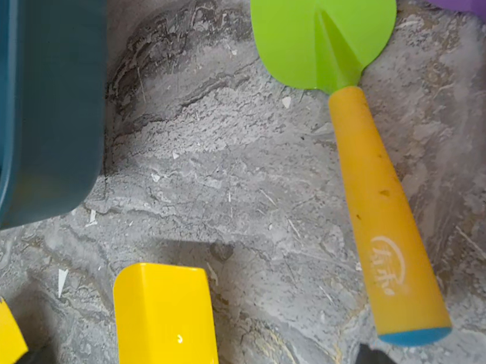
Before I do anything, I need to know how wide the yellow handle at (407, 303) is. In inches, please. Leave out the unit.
0.9
